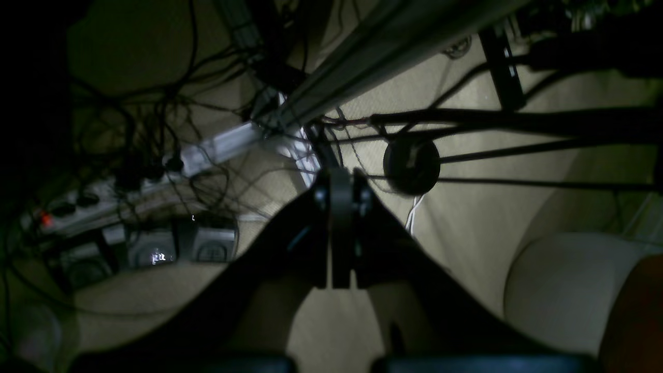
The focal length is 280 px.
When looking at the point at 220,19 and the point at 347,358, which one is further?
the point at 347,358

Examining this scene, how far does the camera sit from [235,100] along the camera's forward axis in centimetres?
57.0

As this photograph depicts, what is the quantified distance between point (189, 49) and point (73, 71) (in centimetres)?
19.1

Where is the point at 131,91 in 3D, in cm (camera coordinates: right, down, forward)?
(-37.2, -17.8, 50.5)

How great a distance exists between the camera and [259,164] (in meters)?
0.614

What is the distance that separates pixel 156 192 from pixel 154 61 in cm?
24.2

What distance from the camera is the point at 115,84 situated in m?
0.495

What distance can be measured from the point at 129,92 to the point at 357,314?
2.378ft

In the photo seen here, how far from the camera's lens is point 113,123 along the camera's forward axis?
50.0 cm

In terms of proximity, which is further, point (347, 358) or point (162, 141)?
point (347, 358)

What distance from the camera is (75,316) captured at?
52.6cm

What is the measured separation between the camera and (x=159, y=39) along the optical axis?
509 millimetres

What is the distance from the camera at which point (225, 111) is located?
1.853 feet

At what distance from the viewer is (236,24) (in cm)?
54.1

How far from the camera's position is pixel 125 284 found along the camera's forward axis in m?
0.550

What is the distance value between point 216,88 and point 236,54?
80 mm

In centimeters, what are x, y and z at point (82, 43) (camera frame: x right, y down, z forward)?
(-43.3, -24.8, 47.0)

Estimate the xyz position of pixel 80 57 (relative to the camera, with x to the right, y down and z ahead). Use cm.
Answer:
(-43.9, -22.6, 47.2)

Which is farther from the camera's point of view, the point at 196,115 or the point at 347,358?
the point at 347,358

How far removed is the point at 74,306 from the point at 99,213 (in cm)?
19.1

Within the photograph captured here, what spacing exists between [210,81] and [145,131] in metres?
0.153
